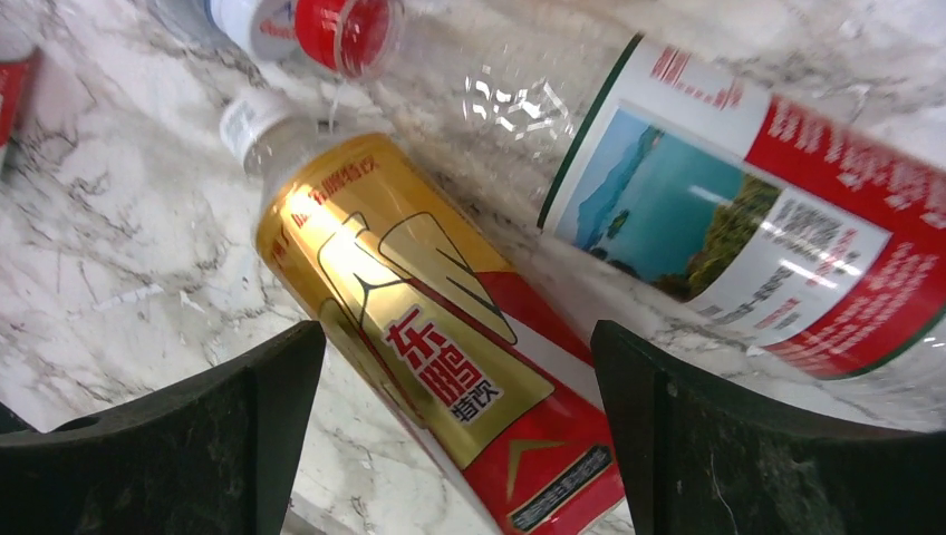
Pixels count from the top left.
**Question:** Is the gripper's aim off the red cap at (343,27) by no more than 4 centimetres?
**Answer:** no

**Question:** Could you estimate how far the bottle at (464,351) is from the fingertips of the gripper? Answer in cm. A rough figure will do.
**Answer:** 1 centimetre

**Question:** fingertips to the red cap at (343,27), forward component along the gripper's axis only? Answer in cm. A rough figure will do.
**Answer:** 7 centimetres

